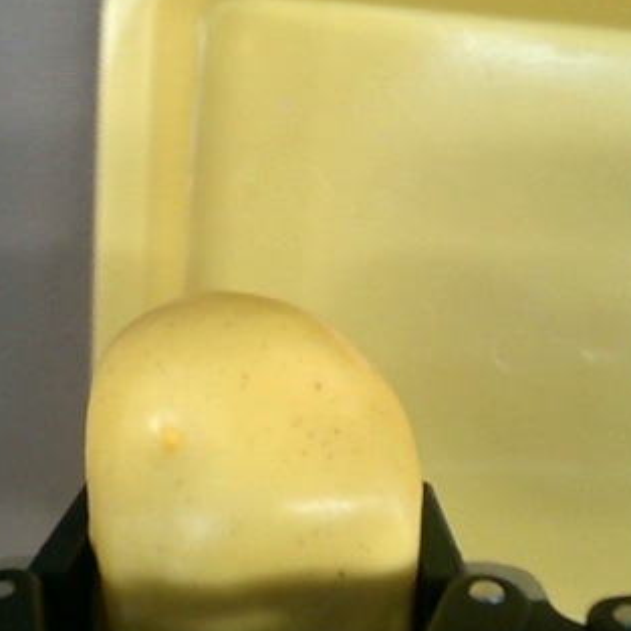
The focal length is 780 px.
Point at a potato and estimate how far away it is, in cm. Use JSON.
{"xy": [255, 482], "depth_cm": 11.5}
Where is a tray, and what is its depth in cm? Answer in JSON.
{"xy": [605, 180], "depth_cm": 26.7}
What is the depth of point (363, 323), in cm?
27.6
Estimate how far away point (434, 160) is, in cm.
26.5
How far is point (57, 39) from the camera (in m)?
0.255
